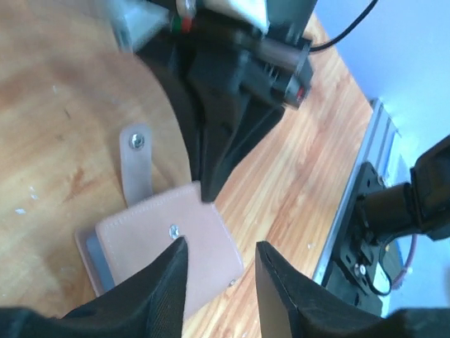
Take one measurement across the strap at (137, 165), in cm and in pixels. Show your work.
Actual span ~ 2.0 cm
Endpoints: (121, 165), (151, 165)
Span in pixels = 151 - 121 = 30 px
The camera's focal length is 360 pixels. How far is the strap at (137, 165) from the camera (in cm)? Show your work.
Depth = focal length * actual span / span in pixels = 360 * 2.0 / 30 = 24.0 cm
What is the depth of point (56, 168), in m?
0.207
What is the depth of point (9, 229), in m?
0.181
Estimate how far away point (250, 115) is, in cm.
21.2
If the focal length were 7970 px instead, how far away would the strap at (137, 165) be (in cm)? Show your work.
Depth = focal length * actual span / span in pixels = 7970 * 2.0 / 30 = 531.3 cm
